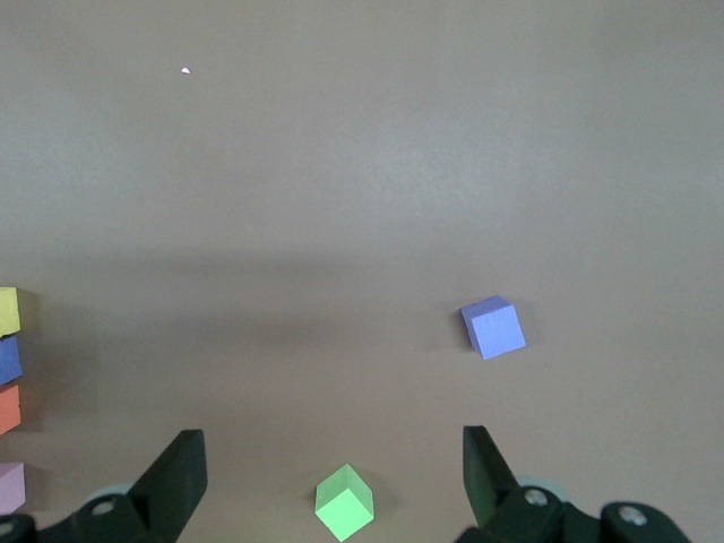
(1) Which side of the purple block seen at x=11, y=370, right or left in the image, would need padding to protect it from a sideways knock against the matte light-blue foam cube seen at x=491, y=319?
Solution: right
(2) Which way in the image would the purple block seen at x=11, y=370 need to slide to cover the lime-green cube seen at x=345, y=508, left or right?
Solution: right
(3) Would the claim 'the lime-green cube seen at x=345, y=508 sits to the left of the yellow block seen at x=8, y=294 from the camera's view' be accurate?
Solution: no
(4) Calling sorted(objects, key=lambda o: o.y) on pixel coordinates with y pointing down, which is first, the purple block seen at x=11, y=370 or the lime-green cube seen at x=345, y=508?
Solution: the purple block
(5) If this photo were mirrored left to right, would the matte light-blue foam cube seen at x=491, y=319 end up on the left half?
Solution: yes
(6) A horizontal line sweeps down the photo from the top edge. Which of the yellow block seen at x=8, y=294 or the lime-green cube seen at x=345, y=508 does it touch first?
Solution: the yellow block
